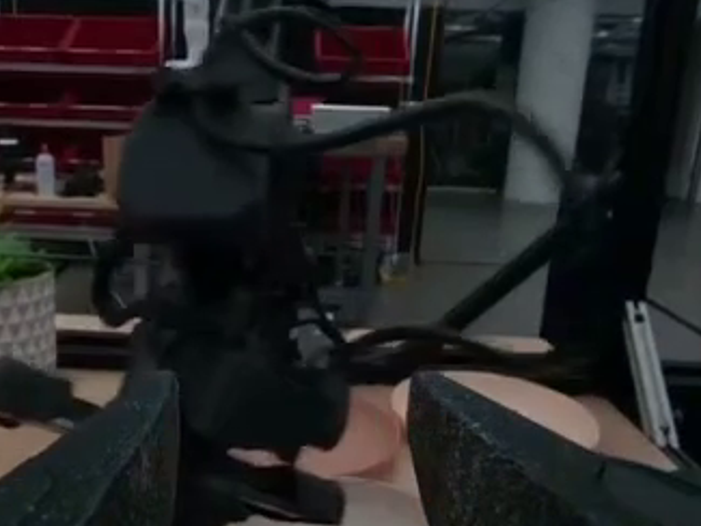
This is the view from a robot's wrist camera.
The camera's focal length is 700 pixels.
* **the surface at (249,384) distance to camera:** 0.26 m.
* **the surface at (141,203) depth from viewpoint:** 0.26 m.
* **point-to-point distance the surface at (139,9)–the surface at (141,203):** 4.00 m.
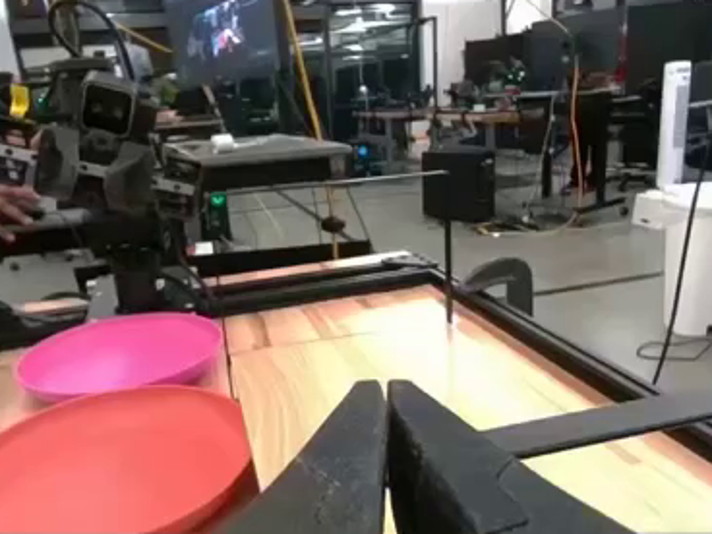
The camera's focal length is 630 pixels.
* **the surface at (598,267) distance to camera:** 3.48 m.
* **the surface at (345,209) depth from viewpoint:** 1.69 m.
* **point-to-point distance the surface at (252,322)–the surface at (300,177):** 0.60 m.
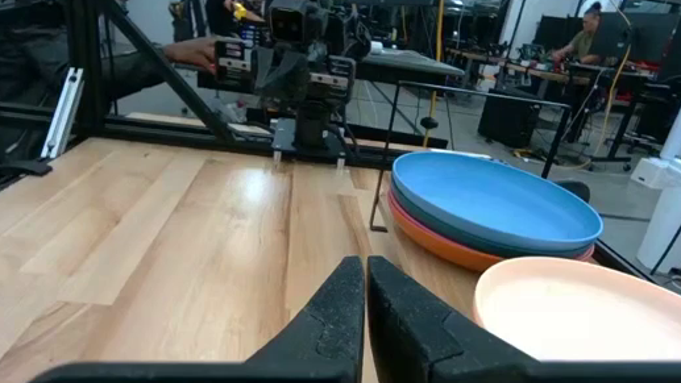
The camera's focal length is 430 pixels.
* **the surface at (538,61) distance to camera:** 4.82 m.
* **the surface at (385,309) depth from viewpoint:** 0.08 m.
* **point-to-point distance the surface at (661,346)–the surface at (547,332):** 0.07 m.
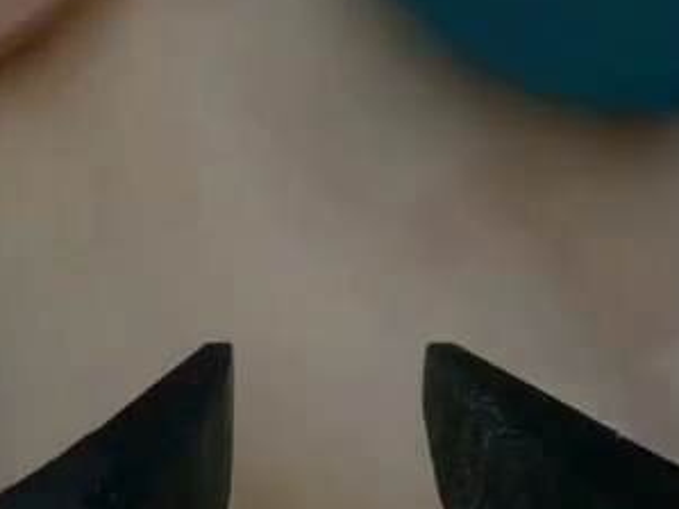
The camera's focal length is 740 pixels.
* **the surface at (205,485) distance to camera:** 0.08 m.
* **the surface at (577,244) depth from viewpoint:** 0.24 m.
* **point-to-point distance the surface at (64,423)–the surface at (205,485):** 0.17 m.
